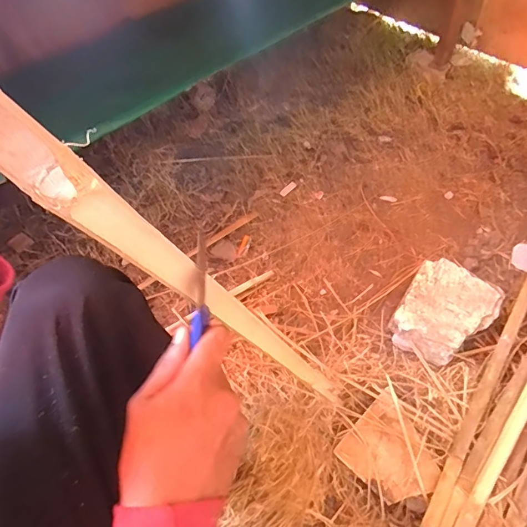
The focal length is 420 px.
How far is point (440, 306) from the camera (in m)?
0.779
